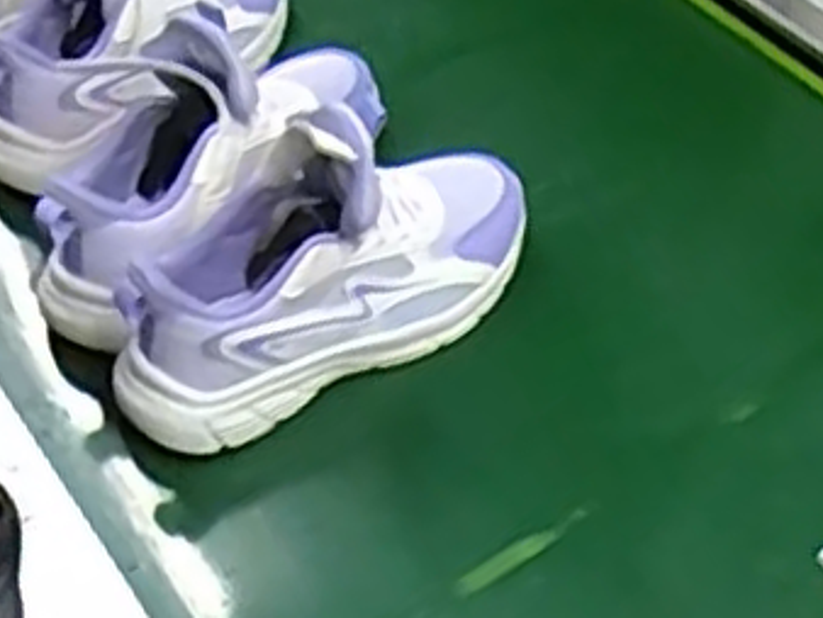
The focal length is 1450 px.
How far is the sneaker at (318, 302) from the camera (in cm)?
77.3
